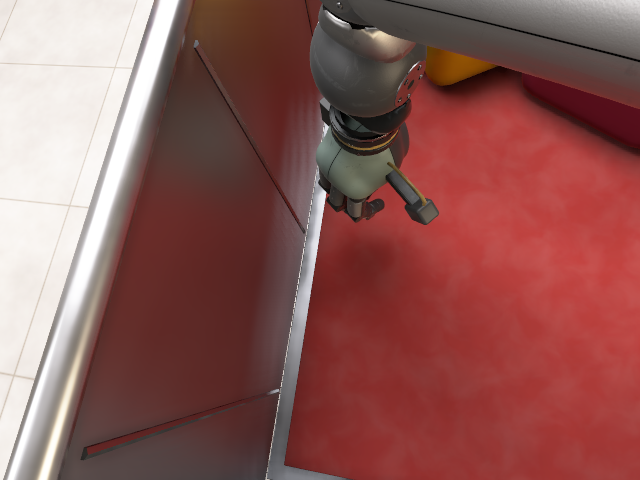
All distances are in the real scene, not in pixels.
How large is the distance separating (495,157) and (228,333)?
1.560 feet

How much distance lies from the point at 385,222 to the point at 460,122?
200 millimetres

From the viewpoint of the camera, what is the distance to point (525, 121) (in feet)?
2.032

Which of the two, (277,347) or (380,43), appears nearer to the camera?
(380,43)

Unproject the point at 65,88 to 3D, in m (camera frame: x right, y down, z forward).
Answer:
(-0.777, -0.462, 1.242)

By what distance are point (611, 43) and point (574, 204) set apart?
539 millimetres

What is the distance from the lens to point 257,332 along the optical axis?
431 mm

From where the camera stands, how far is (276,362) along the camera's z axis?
526 mm

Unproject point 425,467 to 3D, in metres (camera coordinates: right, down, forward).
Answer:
(0.132, 0.285, 0.509)

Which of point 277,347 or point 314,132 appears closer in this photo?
point 277,347

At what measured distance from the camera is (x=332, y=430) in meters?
0.535

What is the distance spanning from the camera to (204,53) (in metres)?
0.251

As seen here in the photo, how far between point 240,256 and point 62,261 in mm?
946

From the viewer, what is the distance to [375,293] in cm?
57.8

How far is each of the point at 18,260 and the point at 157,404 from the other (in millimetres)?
1111

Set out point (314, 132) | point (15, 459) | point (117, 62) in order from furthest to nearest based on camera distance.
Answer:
point (117, 62) > point (314, 132) > point (15, 459)

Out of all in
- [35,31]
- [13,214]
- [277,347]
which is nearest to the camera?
[277,347]

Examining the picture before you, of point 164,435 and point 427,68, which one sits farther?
point 427,68

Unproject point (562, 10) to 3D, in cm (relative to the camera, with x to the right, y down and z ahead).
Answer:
(7.0, -6.7, 11.8)

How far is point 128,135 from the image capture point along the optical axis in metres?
0.196

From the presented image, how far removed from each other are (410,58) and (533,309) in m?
0.428

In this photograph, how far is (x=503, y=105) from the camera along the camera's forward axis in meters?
0.631

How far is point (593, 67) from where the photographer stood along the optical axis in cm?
12.3
